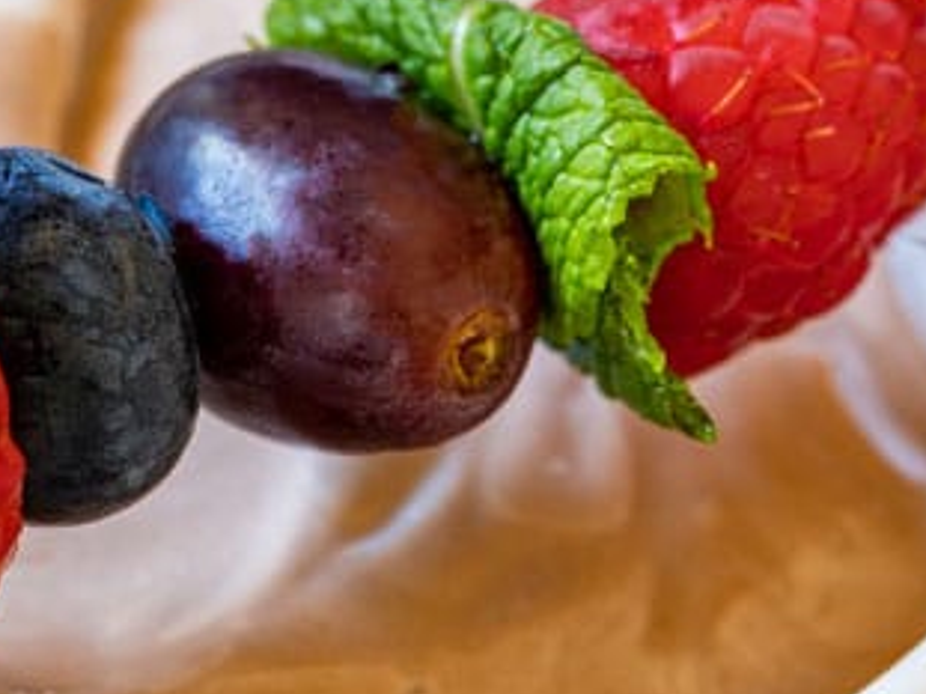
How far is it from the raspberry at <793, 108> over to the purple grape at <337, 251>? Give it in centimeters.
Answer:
I get 2.3 cm.
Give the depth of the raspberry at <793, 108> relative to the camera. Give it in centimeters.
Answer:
26.8 cm or so.
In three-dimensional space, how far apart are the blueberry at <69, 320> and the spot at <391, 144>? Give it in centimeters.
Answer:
Best guess: 1.8 cm.
